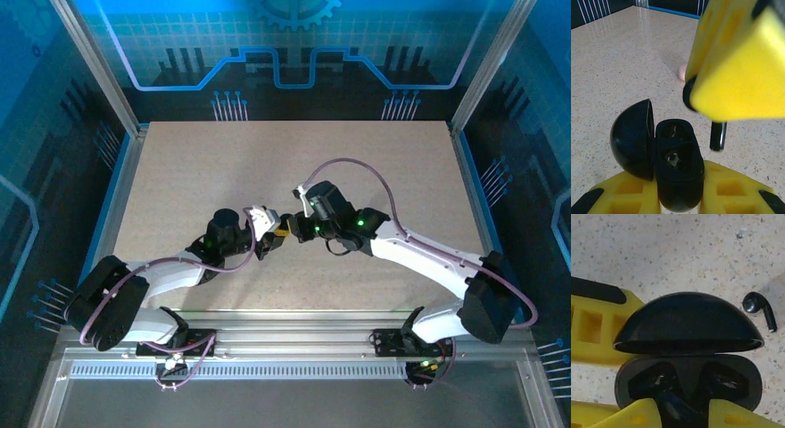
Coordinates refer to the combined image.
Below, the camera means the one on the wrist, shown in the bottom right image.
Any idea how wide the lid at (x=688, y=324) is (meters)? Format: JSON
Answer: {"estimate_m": 0.020}
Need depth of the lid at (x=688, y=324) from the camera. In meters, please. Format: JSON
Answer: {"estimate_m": 0.108}
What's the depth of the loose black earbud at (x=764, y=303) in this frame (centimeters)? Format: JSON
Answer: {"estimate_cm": 25.9}
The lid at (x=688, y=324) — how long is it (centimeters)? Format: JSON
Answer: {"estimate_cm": 3.9}
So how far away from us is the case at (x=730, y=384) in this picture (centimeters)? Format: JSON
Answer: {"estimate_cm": 11.7}
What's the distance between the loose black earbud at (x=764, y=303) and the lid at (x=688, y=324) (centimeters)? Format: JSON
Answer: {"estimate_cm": 16.2}
